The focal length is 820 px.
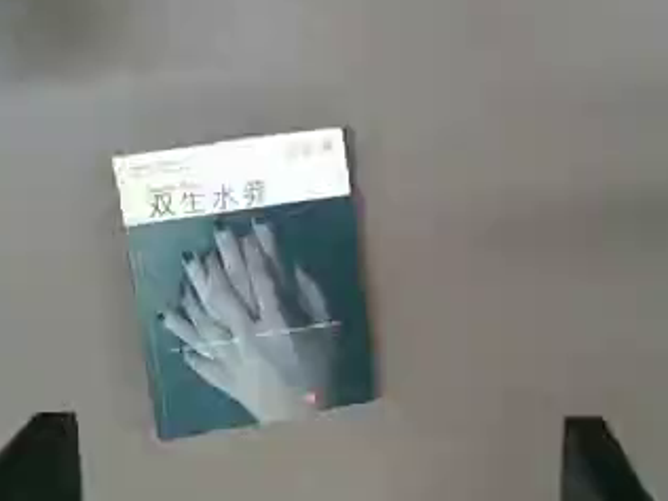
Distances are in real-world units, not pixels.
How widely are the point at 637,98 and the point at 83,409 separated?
48.8 cm

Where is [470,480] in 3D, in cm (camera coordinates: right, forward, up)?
(10.8, 66.3, -18.0)

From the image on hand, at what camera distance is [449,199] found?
61.0cm

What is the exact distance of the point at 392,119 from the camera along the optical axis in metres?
0.598

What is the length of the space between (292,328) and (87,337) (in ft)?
0.546

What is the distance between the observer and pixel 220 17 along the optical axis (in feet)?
1.930

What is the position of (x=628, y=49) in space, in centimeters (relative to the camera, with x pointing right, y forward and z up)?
(21.3, 57.2, 14.5)

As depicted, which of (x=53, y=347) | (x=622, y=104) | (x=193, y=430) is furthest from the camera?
(x=53, y=347)

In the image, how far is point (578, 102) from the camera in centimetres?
58.4

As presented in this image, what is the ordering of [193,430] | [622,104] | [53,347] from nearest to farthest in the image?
[622,104] < [193,430] < [53,347]

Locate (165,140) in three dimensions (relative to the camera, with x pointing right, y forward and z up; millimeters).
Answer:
(-125, 615, 83)

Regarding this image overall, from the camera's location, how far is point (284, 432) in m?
0.666

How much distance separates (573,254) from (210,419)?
295 mm

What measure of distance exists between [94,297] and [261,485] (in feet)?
0.653

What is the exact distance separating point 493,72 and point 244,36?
0.184 metres

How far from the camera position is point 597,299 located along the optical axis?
2.032 ft

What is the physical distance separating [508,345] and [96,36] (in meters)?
0.386

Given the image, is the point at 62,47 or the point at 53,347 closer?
the point at 62,47

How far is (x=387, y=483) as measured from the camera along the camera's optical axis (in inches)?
26.33

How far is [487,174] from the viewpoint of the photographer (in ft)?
1.977

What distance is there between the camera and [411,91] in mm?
592

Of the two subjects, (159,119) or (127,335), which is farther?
(127,335)

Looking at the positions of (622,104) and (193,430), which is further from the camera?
(193,430)
